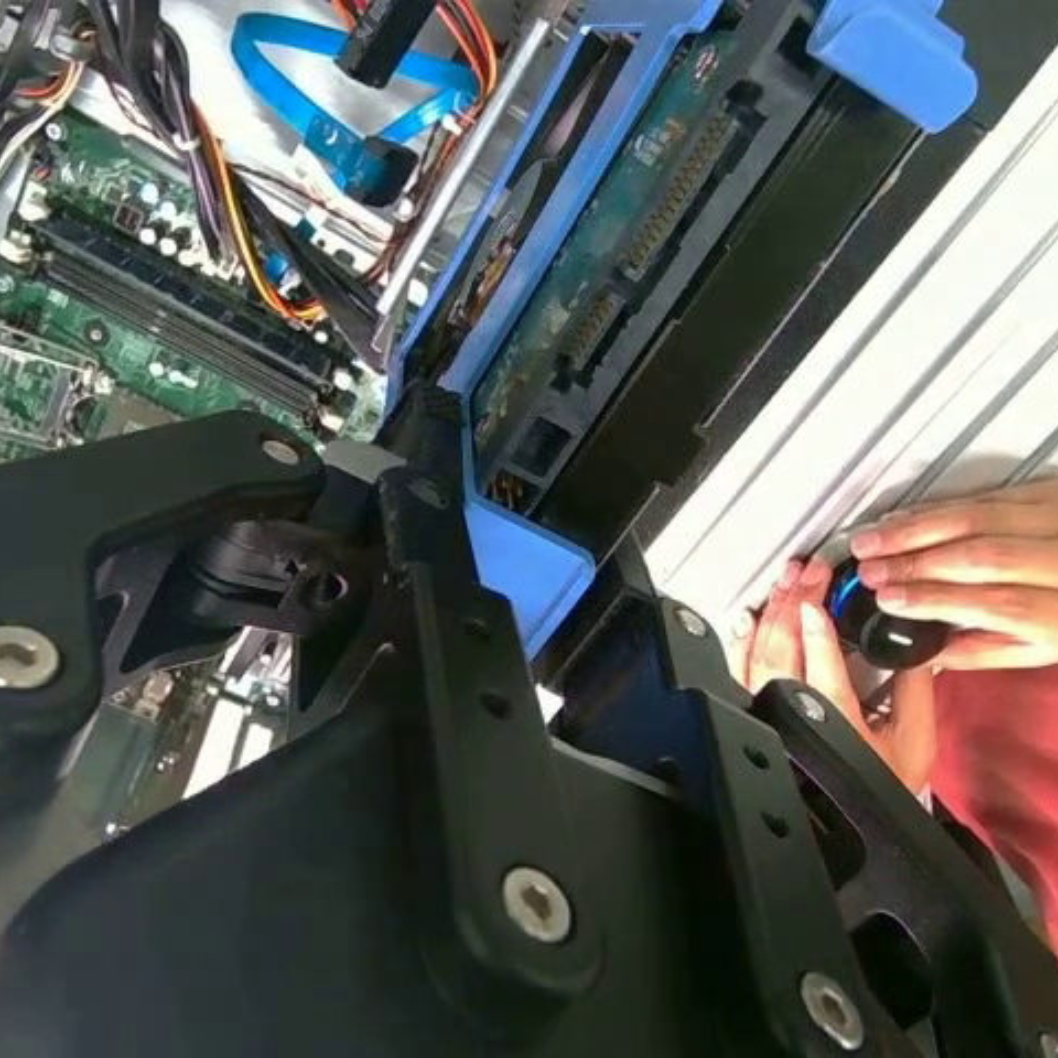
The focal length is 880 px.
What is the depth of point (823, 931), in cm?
7.3
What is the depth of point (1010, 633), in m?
0.402
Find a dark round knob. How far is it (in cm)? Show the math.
Position in the image: (891, 640)
Edge pixels: (830, 590), (930, 659)
Span in pixels = √((930 − 830)² + (659 − 590)²) = 121 px
Physical span ≈ 5.9 cm
Distance from the camera = focal length × physical span ÷ span in pixels = 880 × 5.9 ÷ 121 = 42.9 cm
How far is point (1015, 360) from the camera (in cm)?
41.6
